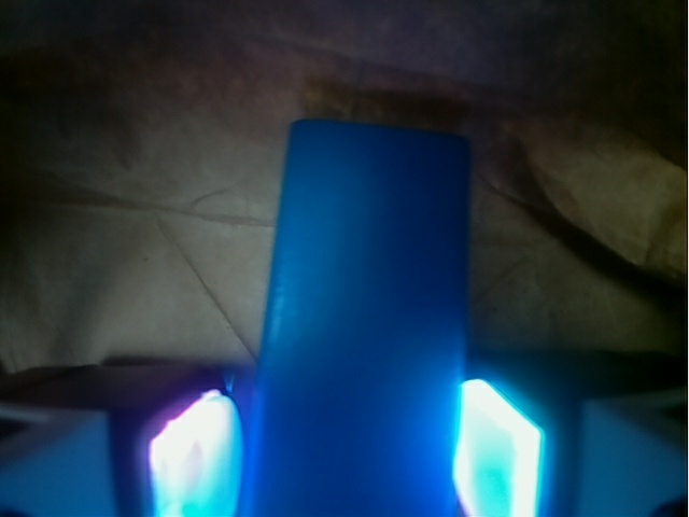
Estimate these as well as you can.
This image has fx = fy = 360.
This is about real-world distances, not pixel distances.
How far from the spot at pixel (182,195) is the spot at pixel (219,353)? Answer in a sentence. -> Going straight from the spot at pixel (219,353) to the spot at pixel (182,195) covers 3.1 cm.
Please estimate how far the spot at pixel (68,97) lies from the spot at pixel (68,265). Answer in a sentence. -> The spot at pixel (68,97) and the spot at pixel (68,265) are 3.2 cm apart.
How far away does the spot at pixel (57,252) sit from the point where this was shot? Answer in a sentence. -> Looking through the camera, the spot at pixel (57,252) is about 6.6 cm away.
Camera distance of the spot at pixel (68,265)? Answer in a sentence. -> The depth of the spot at pixel (68,265) is 6.6 cm.
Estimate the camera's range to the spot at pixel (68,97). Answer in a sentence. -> The camera is separated from the spot at pixel (68,97) by 6.1 cm.
